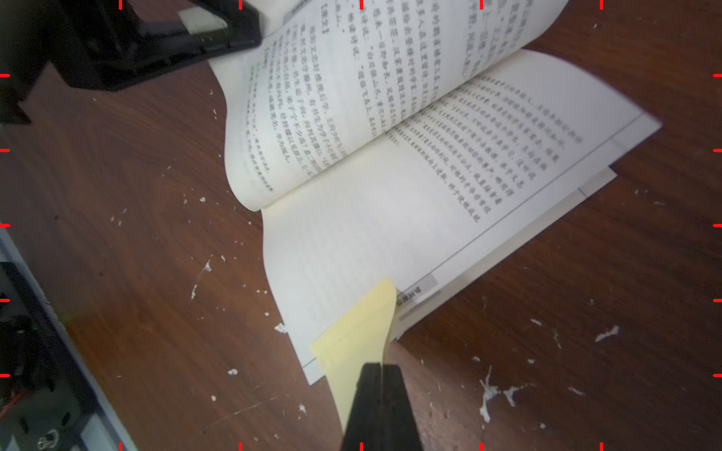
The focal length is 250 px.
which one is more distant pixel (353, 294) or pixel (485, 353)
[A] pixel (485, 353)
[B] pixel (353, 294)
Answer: B
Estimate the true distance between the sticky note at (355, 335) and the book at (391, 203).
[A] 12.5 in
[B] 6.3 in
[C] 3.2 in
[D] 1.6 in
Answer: C
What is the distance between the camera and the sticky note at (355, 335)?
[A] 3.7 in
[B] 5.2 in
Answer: B
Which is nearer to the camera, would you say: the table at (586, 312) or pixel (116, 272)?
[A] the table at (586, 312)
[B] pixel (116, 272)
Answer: A
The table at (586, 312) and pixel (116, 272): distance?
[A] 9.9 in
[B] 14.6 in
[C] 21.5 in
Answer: B
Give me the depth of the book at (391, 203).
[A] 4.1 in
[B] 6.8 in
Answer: B
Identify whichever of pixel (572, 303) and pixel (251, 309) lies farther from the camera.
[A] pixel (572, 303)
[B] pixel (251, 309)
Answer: B
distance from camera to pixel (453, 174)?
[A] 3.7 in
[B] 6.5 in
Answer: B
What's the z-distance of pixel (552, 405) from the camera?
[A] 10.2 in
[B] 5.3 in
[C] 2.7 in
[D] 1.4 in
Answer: B
